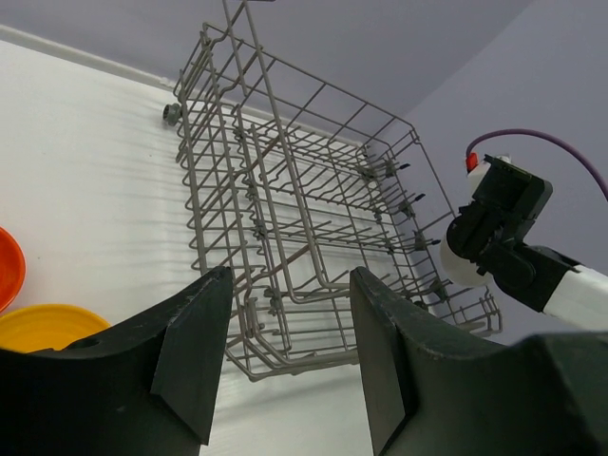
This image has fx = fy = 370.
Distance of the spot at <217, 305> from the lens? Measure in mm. about 125 mm
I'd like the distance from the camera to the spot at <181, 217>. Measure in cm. about 51.1 cm
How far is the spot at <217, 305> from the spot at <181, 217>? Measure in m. about 0.414 m
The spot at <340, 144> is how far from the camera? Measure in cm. about 83.8 cm
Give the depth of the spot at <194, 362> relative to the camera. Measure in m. about 0.100 m
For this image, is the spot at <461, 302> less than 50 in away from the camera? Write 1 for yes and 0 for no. 1
